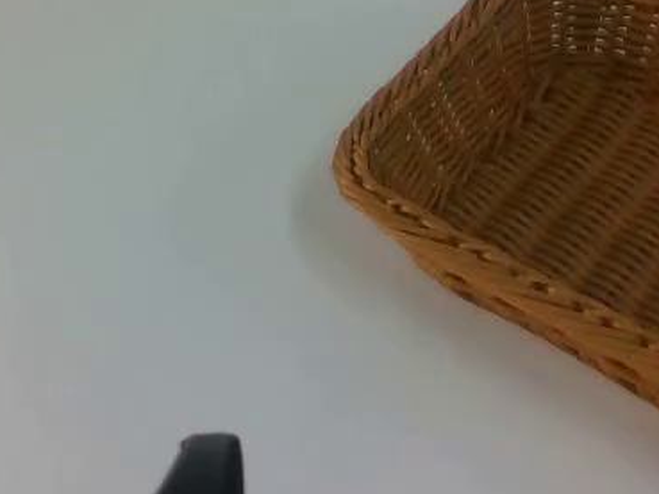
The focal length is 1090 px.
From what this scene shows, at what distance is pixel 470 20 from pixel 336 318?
15.2 cm

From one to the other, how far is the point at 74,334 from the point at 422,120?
0.183 metres

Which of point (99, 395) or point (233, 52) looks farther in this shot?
point (233, 52)

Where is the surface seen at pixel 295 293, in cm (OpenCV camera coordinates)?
(-1.5, 2.1, 49.1)

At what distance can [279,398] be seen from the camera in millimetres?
458

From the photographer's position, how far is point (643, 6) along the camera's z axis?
529 mm

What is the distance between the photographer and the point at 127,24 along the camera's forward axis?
2.022 feet

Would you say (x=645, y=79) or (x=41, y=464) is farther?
(x=645, y=79)

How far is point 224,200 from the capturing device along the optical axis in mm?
528

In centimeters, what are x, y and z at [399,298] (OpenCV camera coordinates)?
(3.1, 2.3, 48.7)

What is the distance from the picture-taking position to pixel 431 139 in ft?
1.644

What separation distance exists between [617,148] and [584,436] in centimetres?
15.1

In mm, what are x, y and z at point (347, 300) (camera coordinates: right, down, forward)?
(8, 24, 488)

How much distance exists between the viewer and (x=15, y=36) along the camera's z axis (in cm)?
61.3

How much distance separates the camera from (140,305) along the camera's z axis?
1.608 ft

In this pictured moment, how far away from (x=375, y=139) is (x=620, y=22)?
0.154 meters

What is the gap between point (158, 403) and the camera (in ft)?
1.504

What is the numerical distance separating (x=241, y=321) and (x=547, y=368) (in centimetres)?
13.1

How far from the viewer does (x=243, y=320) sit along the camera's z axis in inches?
19.02

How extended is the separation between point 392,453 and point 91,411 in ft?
0.413
